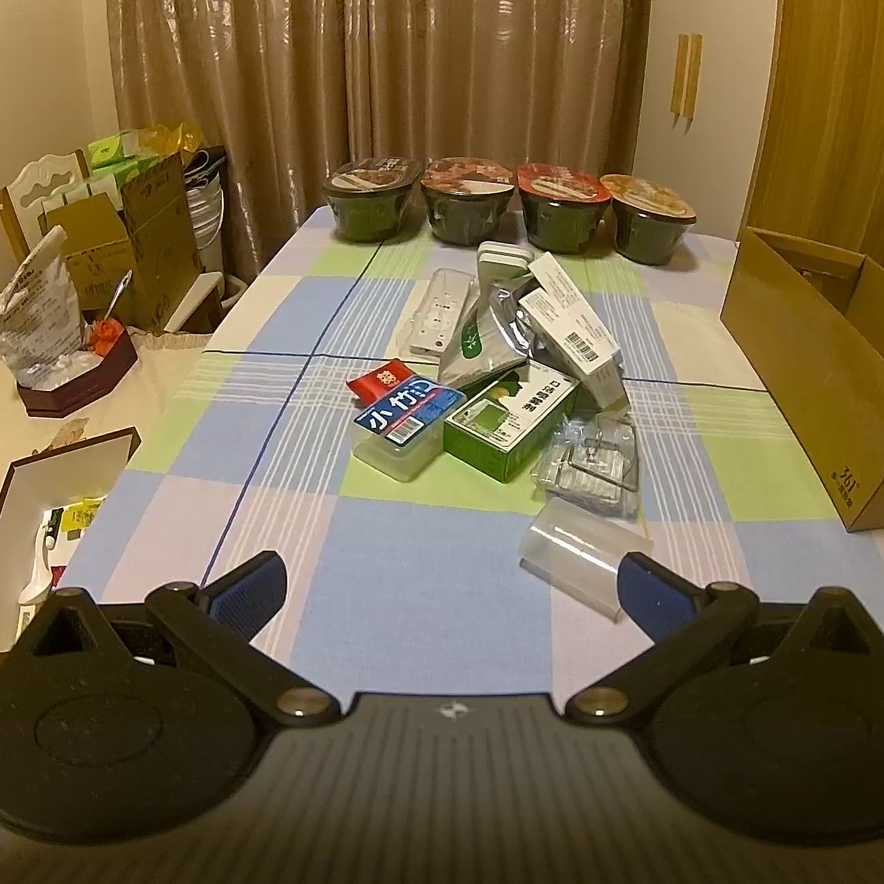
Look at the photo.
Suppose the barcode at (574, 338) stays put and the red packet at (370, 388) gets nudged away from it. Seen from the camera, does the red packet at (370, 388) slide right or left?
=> left
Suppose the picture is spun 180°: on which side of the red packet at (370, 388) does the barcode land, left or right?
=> left
